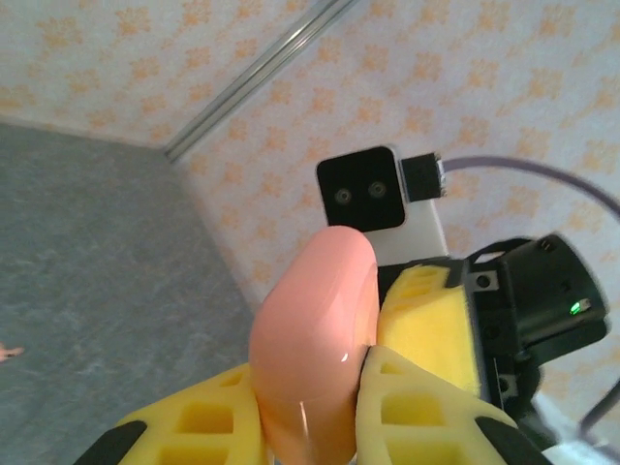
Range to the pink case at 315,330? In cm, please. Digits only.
7.1
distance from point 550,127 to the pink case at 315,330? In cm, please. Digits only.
70.0
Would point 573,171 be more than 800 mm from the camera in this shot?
No
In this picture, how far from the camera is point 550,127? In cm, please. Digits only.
61.4
